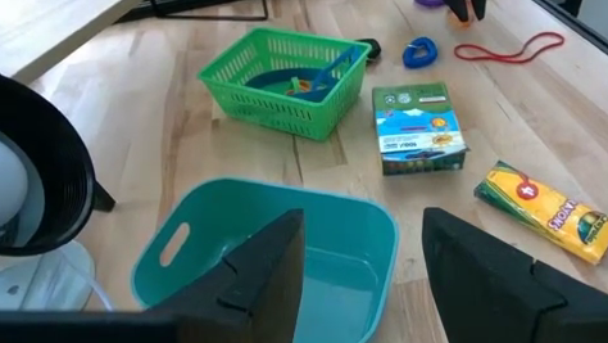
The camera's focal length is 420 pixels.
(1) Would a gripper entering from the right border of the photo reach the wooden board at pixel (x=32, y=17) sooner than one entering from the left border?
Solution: no
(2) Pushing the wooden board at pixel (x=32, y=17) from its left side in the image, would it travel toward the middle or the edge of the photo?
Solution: the middle
